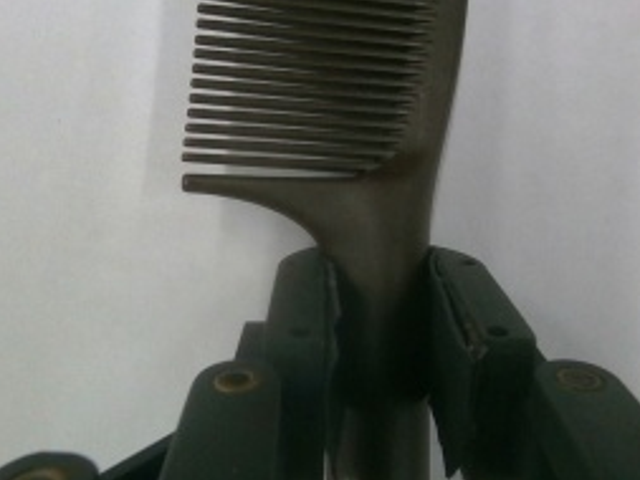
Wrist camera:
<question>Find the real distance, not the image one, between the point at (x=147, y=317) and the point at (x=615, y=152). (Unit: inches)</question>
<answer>4.1</answer>
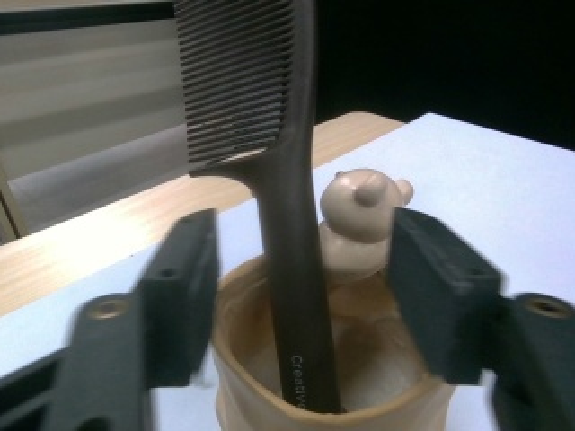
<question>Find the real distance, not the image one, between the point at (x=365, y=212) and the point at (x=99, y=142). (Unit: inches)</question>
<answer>55.0</answer>
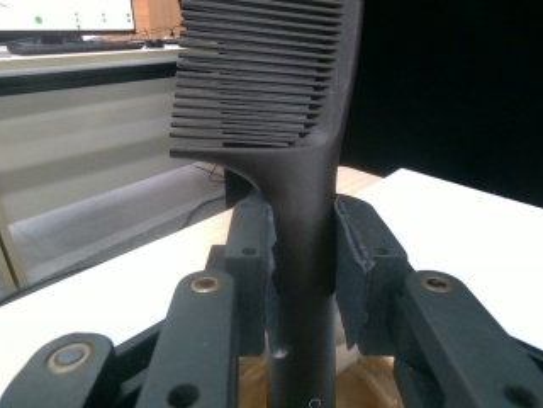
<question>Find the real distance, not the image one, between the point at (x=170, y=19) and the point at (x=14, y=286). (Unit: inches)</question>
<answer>55.1</answer>
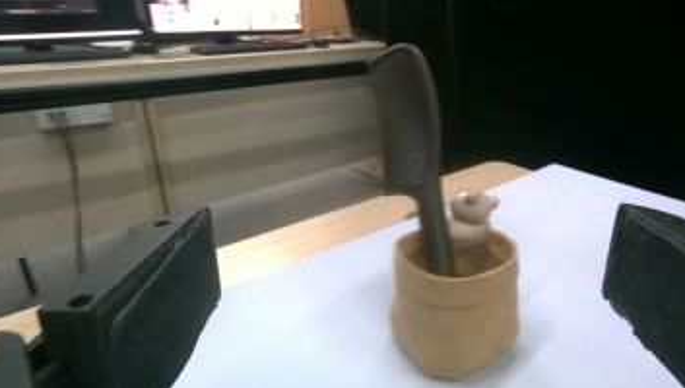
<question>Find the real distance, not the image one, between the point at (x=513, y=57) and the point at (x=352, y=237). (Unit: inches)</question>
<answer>35.1</answer>
